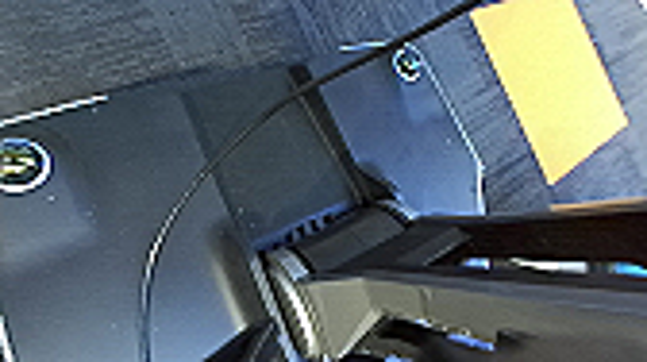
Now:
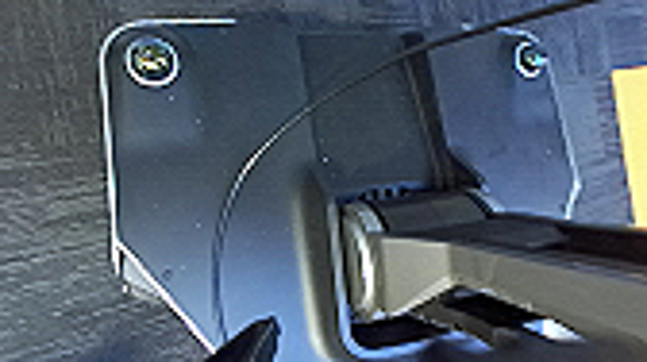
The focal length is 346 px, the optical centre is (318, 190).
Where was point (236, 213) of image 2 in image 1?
[157, 298]
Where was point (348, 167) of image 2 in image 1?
[266, 211]
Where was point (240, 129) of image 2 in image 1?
[139, 207]
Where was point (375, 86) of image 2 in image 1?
[273, 124]
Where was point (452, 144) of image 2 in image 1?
[360, 160]
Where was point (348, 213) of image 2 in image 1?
[272, 264]
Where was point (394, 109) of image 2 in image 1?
[297, 141]
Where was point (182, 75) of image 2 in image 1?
[56, 169]
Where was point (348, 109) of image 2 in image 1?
[251, 154]
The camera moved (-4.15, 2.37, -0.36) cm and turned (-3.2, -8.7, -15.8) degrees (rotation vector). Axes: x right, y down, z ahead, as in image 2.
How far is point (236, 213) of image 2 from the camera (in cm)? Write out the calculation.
Same point in image 1: (157, 298)
Lens distortion: small
Without the rotation = (157, 298) rotated by (3.2, 8.7, 15.8) degrees = (199, 234)
Shift in x = 199 - 236 = -37 px
Pixels from centre = 199 - 318 = -119 px
Depth = (focal length * move right - pixels from centre * move ahead) / shift = (346 * (-4.15) - (-119) * (-0.36)) / (-37) = (-1435.9 - 42.84) / (-37) = -1478.74 / (-37) = 40.0 cm
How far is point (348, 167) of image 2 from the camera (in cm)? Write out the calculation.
Same point in image 1: (266, 211)
Lens distortion: small
Without the rotation = (266, 211) rotated by (3.2, 8.7, 15.8) degrees = (317, 184)
Shift in x = 317 - 348 = -31 px
Pixels from centre = 317 - 318 = -1 px
Depth = (focal length * move right - pixels from centre * move ahead) / shift = (346 * (-4.15) - (-1) * (-0.36)) / (-31) = (-1435.9 - 0.36) / (-31) = -1436.26 / (-31) = 46.3 cm
